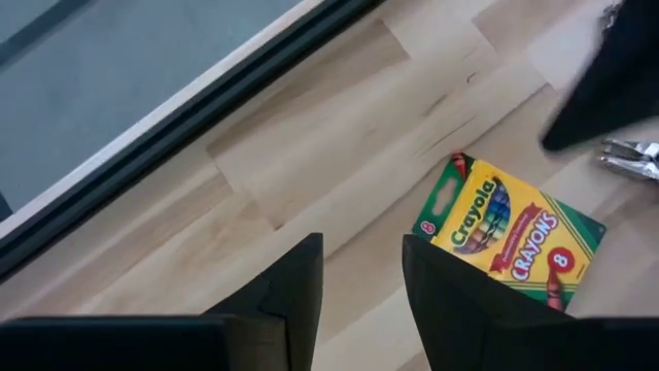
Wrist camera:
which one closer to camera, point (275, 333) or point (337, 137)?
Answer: Point (275, 333)
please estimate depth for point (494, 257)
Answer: 9.1 inches
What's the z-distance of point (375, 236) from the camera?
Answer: 9.8 inches
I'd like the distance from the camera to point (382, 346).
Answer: 9.5 inches
